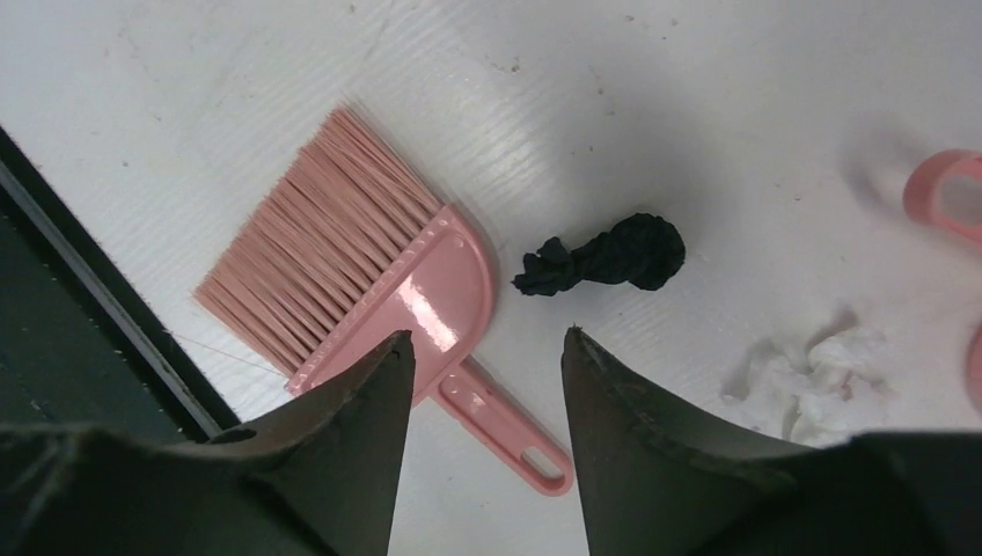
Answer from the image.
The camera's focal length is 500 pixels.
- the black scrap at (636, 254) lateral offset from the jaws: right: 5.9 cm
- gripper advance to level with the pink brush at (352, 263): 7.1 cm
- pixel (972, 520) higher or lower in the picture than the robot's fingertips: lower
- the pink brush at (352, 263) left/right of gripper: left
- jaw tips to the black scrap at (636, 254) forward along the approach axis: 5.4 cm
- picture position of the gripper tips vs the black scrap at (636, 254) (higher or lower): lower
